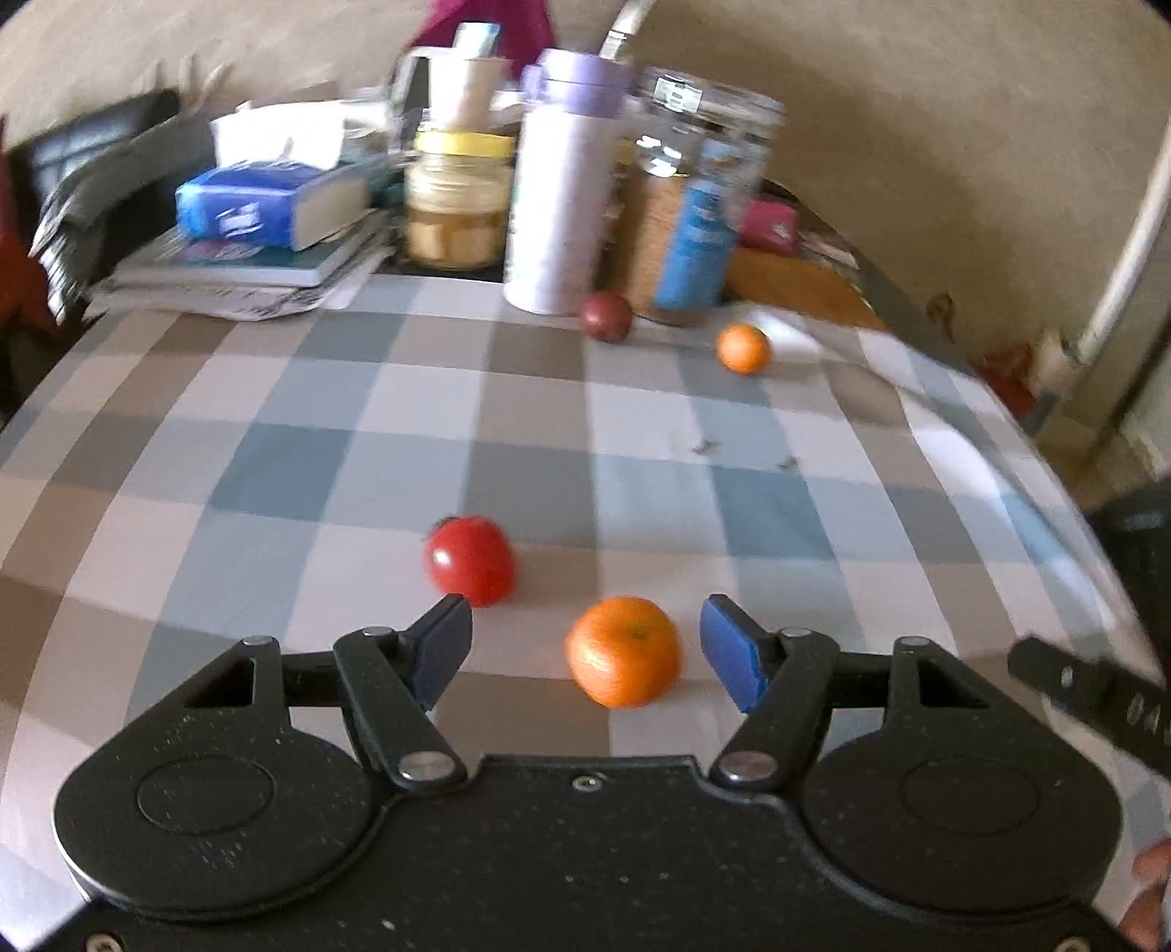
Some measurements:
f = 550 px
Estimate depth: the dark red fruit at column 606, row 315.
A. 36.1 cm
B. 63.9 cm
A. 36.1 cm
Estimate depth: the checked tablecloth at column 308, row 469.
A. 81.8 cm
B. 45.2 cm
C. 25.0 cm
C. 25.0 cm
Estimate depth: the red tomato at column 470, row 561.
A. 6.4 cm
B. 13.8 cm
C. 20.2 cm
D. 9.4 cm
C. 20.2 cm
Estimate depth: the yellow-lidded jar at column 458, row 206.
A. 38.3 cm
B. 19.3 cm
A. 38.3 cm
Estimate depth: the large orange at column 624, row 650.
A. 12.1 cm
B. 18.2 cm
B. 18.2 cm
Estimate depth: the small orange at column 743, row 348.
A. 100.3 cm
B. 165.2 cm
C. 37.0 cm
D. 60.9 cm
C. 37.0 cm
